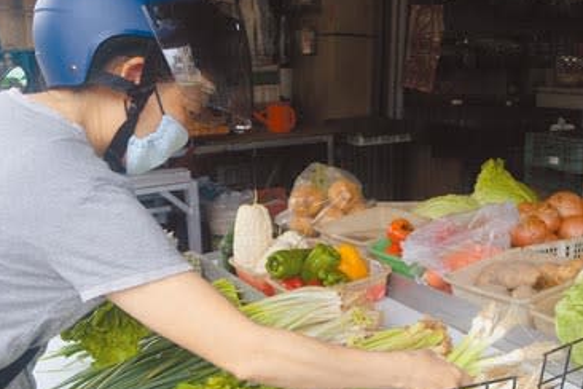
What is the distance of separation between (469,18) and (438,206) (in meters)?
4.77

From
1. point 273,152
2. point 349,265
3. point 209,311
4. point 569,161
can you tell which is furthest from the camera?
point 273,152

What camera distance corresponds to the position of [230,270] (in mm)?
3119

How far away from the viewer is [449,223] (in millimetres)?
2788

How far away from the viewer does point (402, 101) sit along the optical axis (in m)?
7.49

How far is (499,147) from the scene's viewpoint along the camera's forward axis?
724cm

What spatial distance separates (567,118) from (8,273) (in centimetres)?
724

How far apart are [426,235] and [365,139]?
4241 mm

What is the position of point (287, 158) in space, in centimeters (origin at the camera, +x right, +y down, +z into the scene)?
(-3, -35, 711)

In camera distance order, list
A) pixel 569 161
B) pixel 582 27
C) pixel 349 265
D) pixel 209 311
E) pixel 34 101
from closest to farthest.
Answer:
1. pixel 209 311
2. pixel 34 101
3. pixel 349 265
4. pixel 569 161
5. pixel 582 27

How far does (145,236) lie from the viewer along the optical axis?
4.04 ft

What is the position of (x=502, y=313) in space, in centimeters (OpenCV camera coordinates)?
(63, 35, 206)

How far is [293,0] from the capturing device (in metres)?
7.53

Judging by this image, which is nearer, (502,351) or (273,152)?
(502,351)

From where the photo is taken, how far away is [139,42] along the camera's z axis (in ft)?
4.78

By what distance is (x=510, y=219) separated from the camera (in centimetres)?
280

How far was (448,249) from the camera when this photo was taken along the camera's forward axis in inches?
103

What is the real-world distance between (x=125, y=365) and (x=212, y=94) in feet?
3.02

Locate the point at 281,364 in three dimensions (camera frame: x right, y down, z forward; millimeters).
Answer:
(-19, 309, 1274)

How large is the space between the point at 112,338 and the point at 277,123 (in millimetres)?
5065

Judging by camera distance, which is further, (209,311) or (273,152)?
(273,152)

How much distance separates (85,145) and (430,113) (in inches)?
247
